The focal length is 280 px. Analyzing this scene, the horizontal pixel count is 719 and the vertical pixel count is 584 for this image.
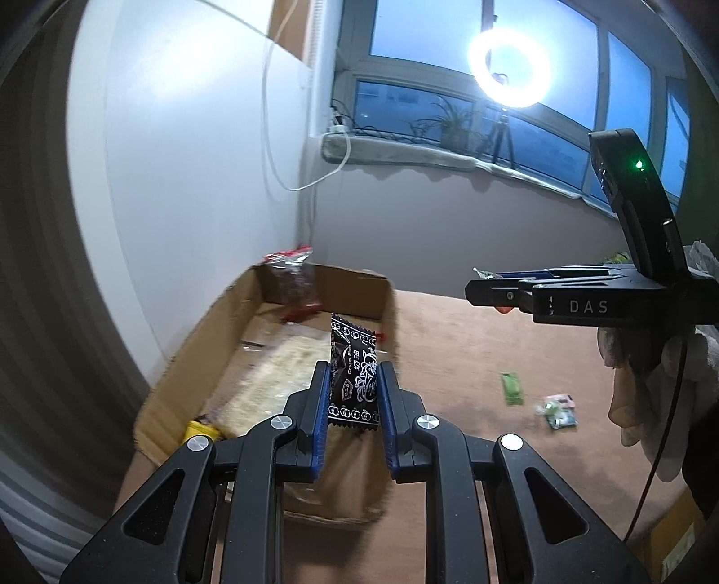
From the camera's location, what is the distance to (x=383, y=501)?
119 millimetres

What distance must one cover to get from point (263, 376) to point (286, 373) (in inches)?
0.65

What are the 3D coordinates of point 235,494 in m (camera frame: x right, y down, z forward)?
(-0.028, 0.046, 0.048)

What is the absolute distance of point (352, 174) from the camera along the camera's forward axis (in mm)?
699

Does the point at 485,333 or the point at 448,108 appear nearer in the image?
the point at 485,333

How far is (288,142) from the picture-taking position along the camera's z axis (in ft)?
1.73

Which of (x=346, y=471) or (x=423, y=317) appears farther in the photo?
(x=423, y=317)

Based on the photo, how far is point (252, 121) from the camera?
336mm

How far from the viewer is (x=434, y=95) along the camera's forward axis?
1107 mm

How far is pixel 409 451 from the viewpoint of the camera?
71mm

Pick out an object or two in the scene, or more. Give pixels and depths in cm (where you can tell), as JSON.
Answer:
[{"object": "black cream-puff packet", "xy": [353, 378], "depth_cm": 11.6}, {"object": "red-tied clear bag", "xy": [295, 288]}, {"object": "open cardboard box", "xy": [390, 306]}, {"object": "green packet", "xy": [512, 389], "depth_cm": 26.5}, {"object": "ring light", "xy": [509, 68]}, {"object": "small wrapped sweet", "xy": [558, 407], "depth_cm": 24.0}]

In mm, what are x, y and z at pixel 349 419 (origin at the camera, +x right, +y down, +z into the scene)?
(-2, 50, 106)

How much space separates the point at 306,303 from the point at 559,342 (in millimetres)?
380

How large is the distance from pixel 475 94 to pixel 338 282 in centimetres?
145.2

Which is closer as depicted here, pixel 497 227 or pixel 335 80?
pixel 497 227

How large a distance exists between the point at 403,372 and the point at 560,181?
69.71 inches

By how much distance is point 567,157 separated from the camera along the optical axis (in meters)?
1.17

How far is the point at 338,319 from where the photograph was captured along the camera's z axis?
0.13m
